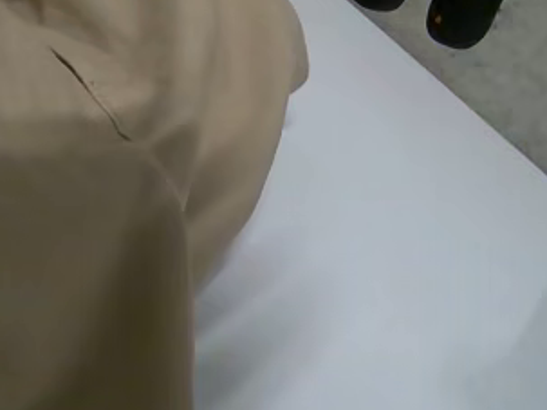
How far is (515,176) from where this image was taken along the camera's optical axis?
0.615m

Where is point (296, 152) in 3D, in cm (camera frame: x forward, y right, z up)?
(40.7, 1.2, 2.9)

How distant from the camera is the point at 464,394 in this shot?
335 millimetres

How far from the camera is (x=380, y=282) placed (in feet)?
1.182

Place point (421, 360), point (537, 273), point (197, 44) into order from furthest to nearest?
point (537, 273), point (421, 360), point (197, 44)

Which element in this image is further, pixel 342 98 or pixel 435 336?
pixel 342 98

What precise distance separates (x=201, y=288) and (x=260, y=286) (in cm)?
3.4

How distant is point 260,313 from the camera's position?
0.950ft

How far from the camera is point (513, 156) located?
2.142ft

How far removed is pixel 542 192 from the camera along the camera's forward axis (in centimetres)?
62.6

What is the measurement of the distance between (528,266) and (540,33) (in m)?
0.256

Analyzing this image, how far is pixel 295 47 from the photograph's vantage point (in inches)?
12.82

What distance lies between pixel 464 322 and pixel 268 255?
12.2 cm

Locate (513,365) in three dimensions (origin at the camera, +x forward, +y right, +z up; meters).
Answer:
(0.381, 0.119, -0.081)

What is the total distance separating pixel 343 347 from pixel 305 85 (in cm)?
22.5

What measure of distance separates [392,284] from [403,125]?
0.203m

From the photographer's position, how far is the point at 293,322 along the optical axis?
29.9cm

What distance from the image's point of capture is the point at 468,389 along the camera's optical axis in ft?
1.119

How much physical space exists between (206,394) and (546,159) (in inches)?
20.21

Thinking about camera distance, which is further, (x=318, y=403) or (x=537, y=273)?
(x=537, y=273)

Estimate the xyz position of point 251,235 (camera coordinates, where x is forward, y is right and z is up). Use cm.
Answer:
(32.4, -1.1, -1.4)

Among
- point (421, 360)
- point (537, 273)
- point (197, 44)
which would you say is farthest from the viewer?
point (537, 273)

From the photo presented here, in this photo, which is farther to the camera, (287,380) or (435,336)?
(435,336)
